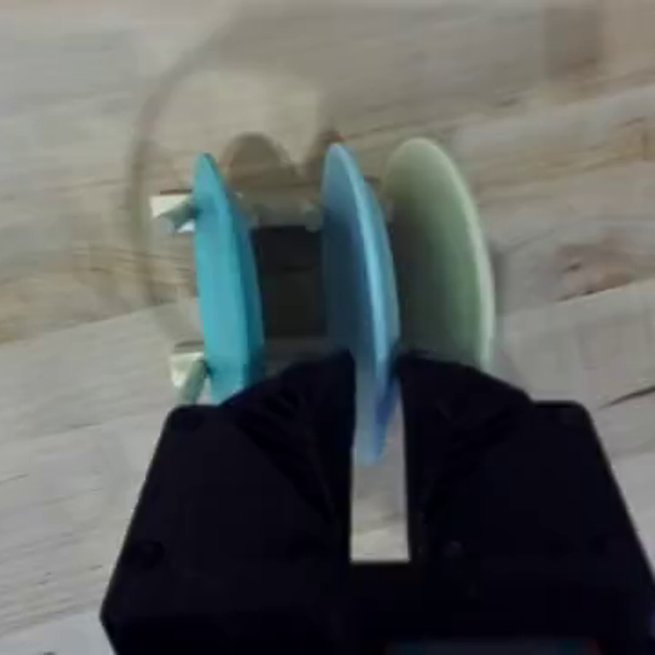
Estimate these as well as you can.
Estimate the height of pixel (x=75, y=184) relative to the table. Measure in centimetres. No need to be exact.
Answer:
0
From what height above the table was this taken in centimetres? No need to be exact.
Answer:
30
